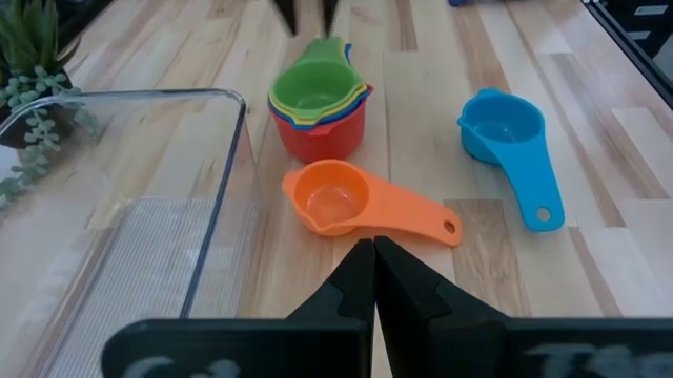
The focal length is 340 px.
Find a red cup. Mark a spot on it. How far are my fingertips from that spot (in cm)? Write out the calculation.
Where the fingertips would meet: at (371, 252), depth ≈ 11.0 cm
Red cup: at (328, 142), depth ≈ 27.6 cm
Forward = object depth - fingertip depth = 27.6 - 11.0 = 16.6 cm
Right of the fingertips ≈ -1.9 cm
Down from the fingertips ≈ -6.0 cm
Distance = √(forward² + right² + down²) = √(16.6² + (-1.9)² + (-6.0)²) = 17.8 cm
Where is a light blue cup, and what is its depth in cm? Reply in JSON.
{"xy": [501, 121], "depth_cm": 30.8}
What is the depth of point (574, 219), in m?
0.256
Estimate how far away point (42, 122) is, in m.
0.308
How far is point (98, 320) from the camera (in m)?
0.233
